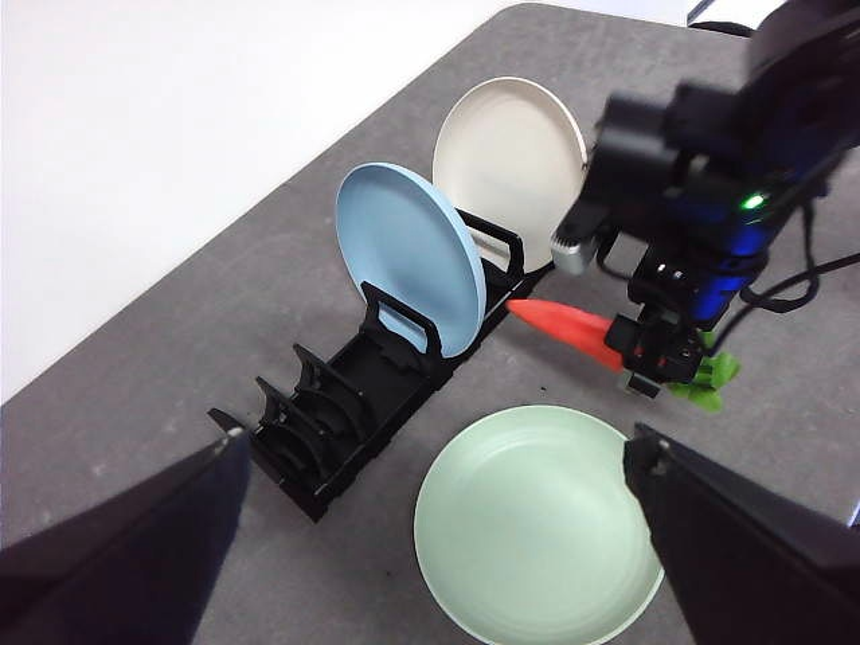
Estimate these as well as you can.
Taking the green plate at (532, 538) as reference, the black plate rack at (317, 433) appears on the left side in the photo.
Along the image's vertical axis, the black plate rack at (317, 433) is displaced from the green plate at (532, 538) in this direction: up.
